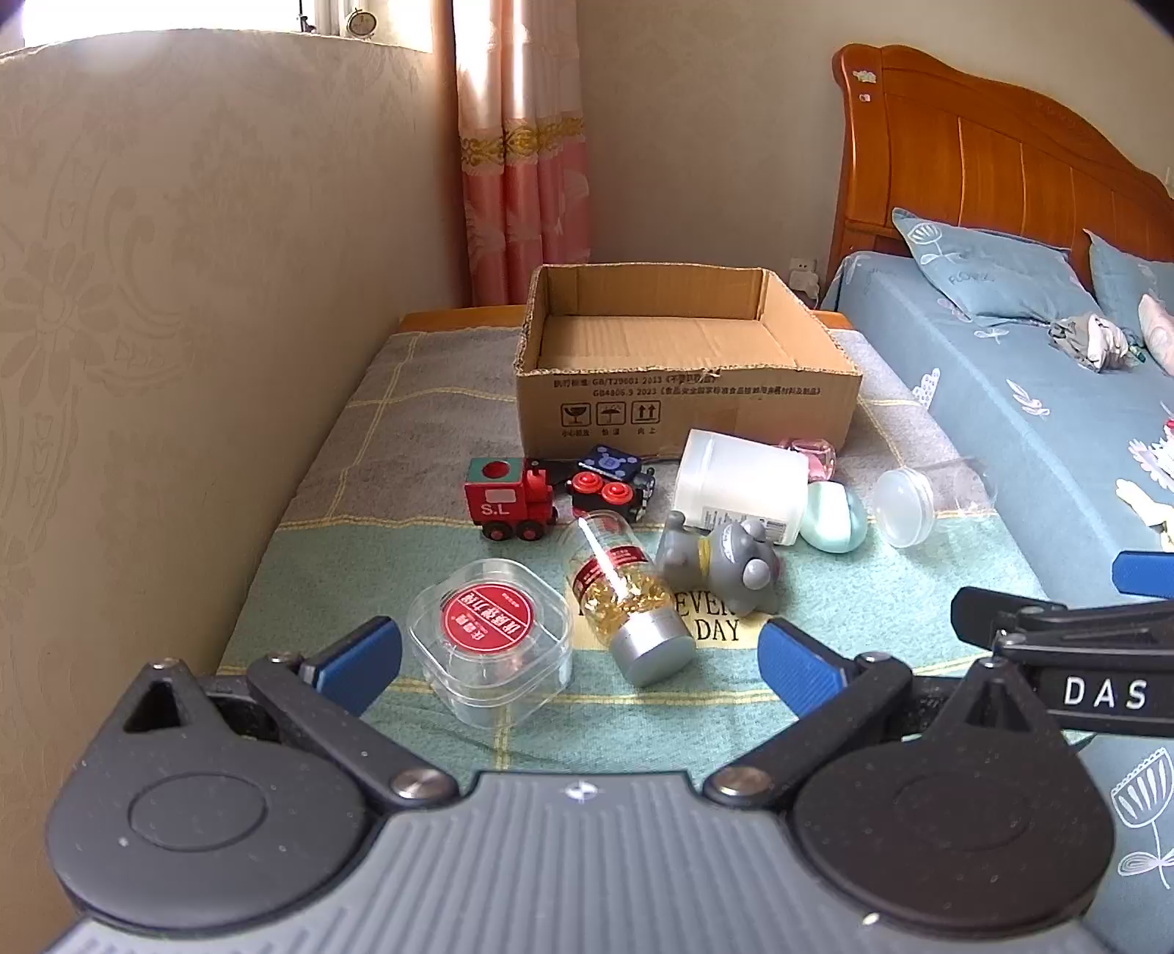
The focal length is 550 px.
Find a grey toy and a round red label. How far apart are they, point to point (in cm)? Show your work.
Grey toy: pixel (735, 564), depth ≈ 28.4 cm
Round red label: pixel (483, 617), depth ≈ 25.7 cm
Difference in the image plane ≈ 13.2 cm
Depth difference = 28.4 − 25.7 = 2.7 cm
Total distance = √(difference in the image plane² + depth difference²) = √(13.2² + 2.7²) = 13.5 cm
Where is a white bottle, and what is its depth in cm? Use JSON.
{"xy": [727, 478], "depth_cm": 32.9}
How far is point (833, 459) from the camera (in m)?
0.37
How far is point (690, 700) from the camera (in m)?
0.26
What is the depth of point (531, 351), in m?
0.43
